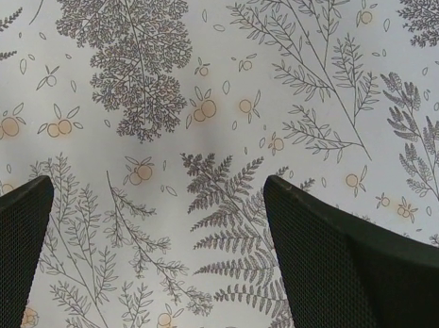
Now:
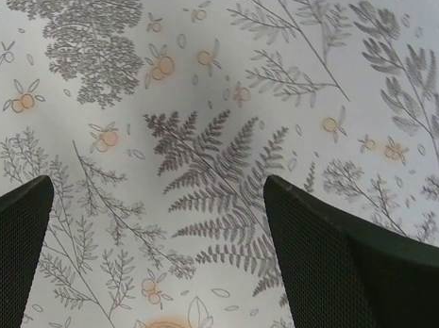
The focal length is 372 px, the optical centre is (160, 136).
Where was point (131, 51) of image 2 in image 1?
[176, 91]
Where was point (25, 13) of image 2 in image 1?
[75, 40]
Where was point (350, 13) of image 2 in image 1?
[380, 82]
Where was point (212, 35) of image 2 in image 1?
[256, 85]
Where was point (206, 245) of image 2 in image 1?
[225, 284]
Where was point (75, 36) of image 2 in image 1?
[122, 69]
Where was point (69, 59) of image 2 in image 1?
[113, 91]
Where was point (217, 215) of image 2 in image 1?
[240, 255]
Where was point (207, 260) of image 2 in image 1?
[225, 298]
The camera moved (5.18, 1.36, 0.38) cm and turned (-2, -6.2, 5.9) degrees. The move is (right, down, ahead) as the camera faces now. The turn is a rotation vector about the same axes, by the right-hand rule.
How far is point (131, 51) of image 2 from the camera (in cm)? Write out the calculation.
Same point in image 1: (176, 91)
Lens distortion: small
Without the rotation = (176, 91) rotated by (2, 6.2, -5.9) degrees = (211, 74)
Disparity in x = 211 - 131 = 80 px
Pixels from centre = 211 - 160 = 51 px
Depth = (focal length * move right - pixels from centre * move ahead) / disparity = (372 * 5.18 - 51 * 0.38) / 80 = (1926.96 - 19.38) / 80 = 1907.58 / 80 = 23.8 cm
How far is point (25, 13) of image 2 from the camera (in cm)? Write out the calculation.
Same point in image 1: (75, 40)
Lens distortion: small
Without the rotation = (75, 40) rotated by (2, 6.2, -5.9) degrees = (106, 35)
Disparity in x = 106 - 25 = 81 px
Pixels from centre = 106 - 160 = -54 px
Depth = (focal length * move right - pixels from centre * move ahead) / disparity = (372 * 5.18 - (-54) * 0.38) / 81 = (1926.96 - (-20.52)) / 81 = 1947.48 / 81 = 24.0 cm
